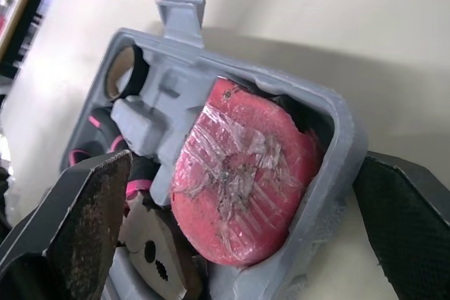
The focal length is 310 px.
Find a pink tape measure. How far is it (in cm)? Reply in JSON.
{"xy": [243, 172], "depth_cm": 10.1}
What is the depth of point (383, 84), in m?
0.09
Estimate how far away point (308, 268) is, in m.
0.10
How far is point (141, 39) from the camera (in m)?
0.19
